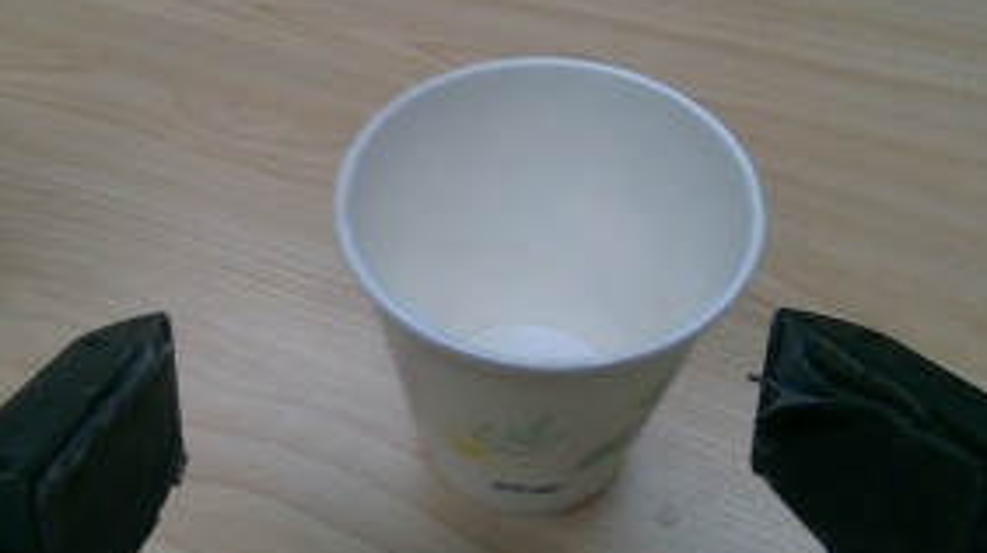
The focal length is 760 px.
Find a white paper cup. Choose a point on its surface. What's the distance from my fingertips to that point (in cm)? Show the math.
Where the fingertips would meet: pixel (461, 341), depth: about 11.2 cm
White paper cup: pixel (547, 197), depth: about 16.5 cm
Ahead = object depth - fingertip depth = 16.5 - 11.2 = 5.3 cm
Right of the fingertips: about 2.3 cm
Down from the fingertips: about -2.8 cm
Total distance = sqrt(ahead^2 + right^2 + down^2) = sqrt(5.3^2 + 2.3^2 + (-2.8)^2) = 6.4 cm
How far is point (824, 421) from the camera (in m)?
0.08
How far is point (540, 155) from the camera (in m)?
0.16
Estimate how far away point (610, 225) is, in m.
0.16
